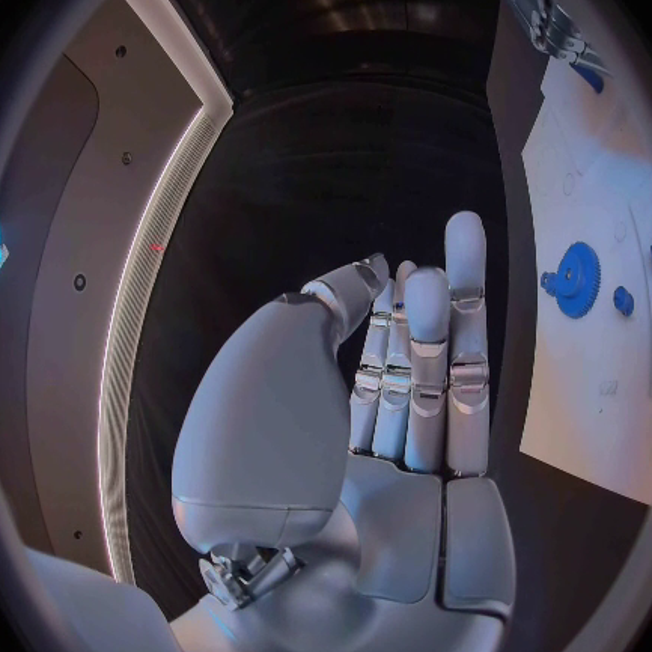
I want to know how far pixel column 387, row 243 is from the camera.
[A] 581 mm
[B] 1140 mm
A

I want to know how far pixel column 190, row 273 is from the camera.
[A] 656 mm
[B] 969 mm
B

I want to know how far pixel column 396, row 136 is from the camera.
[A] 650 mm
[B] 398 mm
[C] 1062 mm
A

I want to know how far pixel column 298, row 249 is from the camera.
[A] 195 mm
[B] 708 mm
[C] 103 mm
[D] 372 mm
B

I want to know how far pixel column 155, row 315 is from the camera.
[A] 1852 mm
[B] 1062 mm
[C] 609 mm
B

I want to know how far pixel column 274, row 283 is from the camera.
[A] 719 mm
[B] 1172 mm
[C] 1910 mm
A

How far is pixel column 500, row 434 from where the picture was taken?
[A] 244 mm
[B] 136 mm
A

